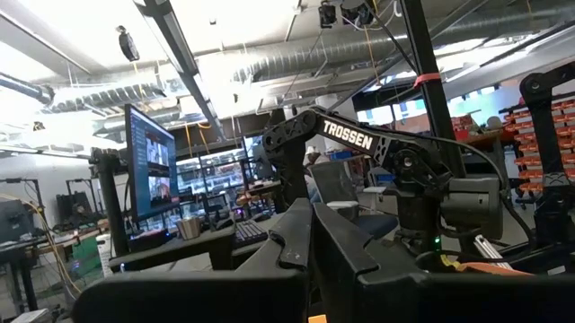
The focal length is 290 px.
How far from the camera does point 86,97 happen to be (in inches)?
155.26

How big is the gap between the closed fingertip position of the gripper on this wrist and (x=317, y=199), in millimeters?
2405

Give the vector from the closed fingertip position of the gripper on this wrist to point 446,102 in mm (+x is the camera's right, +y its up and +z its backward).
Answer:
(322, 150, -506)

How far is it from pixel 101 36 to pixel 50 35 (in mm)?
480

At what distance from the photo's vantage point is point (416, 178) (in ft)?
1.356

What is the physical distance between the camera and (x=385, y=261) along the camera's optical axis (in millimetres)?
63

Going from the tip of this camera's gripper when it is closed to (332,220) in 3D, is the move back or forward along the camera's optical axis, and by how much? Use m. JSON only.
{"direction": "back", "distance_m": 0.023}

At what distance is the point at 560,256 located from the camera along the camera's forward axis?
24.63 inches

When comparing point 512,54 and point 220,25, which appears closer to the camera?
point 220,25

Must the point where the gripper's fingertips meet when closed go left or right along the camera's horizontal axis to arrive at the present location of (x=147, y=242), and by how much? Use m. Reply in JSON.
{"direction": "left", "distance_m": 0.543}

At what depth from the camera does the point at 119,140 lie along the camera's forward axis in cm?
507.8

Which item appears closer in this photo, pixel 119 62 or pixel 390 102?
pixel 119 62

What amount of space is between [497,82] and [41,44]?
6.634 metres

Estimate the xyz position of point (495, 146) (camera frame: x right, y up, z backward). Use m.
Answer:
(2.321, 0.200, -3.254)

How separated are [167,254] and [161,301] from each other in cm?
112.3

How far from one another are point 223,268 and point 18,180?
4.711m

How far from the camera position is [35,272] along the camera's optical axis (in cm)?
358.3

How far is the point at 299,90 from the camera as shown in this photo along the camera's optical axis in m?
5.404

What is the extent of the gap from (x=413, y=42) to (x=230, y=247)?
0.885m

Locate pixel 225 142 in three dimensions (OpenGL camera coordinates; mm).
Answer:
(-1205, 412, -5420)

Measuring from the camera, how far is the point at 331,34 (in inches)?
164.99

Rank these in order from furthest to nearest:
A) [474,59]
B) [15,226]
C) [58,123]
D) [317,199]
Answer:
1. [474,59]
2. [58,123]
3. [15,226]
4. [317,199]

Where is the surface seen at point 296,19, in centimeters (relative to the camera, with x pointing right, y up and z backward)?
(8.2, 192.3, -383.6)

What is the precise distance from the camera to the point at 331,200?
242.9 cm

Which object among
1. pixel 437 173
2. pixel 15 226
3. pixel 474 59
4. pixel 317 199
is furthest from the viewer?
pixel 474 59

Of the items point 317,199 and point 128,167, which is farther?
point 317,199

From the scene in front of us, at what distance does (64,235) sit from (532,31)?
7486 millimetres
